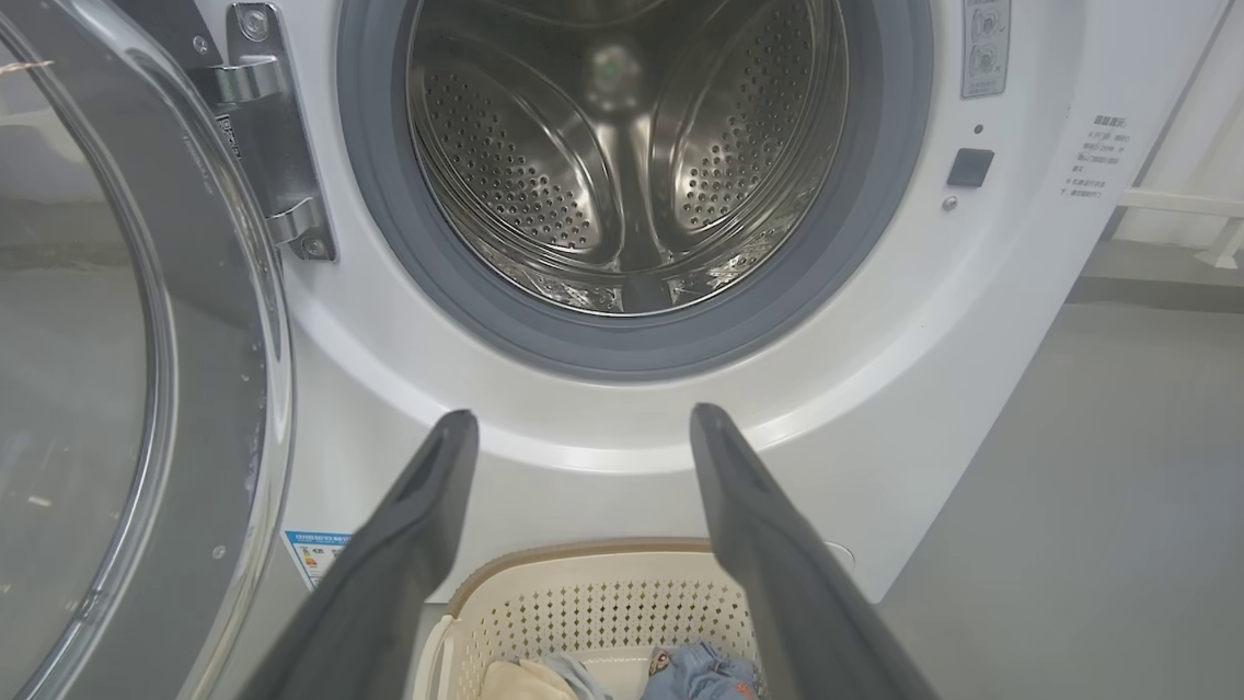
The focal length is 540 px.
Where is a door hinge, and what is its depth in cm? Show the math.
Location: (245, 88)
Opposite edges: (226, 12), (282, 244)
Apparent size = sqrt((282 - 226)^2 + (244 - 12)^2) = 239 px
Real size: about 11.6 cm
Distance from the camera = focal length * real size / apparent size = 540 * 11.6 / 239 = 26.2 cm
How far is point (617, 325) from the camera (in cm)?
40.5
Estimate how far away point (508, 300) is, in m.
0.378
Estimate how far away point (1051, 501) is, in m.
0.687
